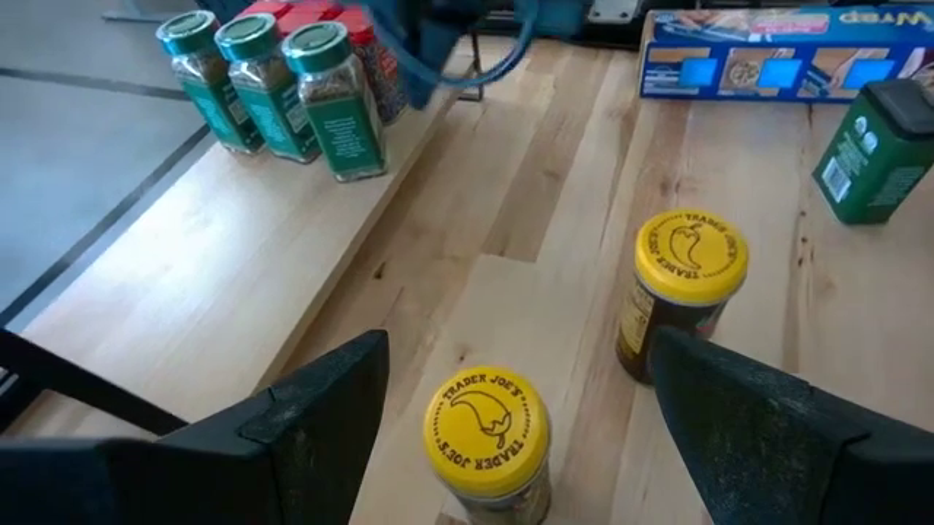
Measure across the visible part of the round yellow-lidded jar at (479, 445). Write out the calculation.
Actual span ≈ 4.6 cm
Opposite edges: (425, 445), (549, 445)
Span in the image = 549 − 425 = 124 px
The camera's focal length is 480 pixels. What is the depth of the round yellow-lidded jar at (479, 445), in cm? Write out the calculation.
Depth = focal length × actual span / span in the image = 480 × 4.6 / 124 = 17.8 cm
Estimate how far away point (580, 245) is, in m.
0.36
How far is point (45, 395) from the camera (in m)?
0.35
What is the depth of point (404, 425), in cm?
29.5
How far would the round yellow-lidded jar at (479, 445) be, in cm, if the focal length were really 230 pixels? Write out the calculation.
Depth = focal length × actual span / span in the image = 230 × 4.6 / 124 = 8.5 cm
